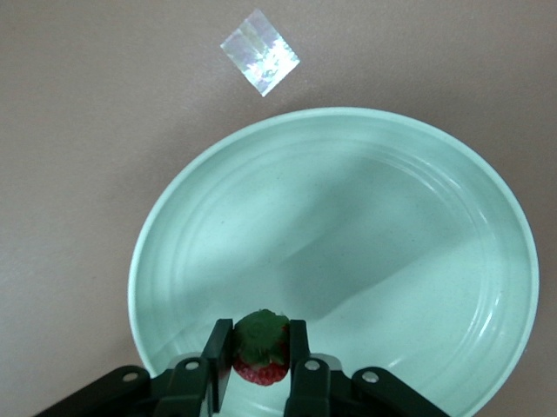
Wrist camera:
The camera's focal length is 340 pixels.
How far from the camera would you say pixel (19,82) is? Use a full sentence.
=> The camera is separated from pixel (19,82) by 0.156 meters.
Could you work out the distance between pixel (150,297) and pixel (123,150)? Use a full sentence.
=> The straight-line distance between pixel (150,297) and pixel (123,150) is 0.074 meters.
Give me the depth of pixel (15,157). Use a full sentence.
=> Measured from the camera, pixel (15,157) is 0.166 meters away.
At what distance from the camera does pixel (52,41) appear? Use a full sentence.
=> Relative to the camera, pixel (52,41) sits at a depth of 0.151 meters.
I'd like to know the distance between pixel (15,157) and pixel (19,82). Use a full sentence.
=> The real-world distance between pixel (15,157) and pixel (19,82) is approximately 0.036 meters.
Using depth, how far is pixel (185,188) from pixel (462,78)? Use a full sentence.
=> The direct distance between pixel (185,188) and pixel (462,78) works out to 0.137 meters.
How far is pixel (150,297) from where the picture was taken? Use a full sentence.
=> Seen from the camera, pixel (150,297) lies at a depth of 0.165 meters.
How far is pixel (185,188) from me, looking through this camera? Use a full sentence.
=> The camera's distance to pixel (185,188) comes out to 0.152 meters.
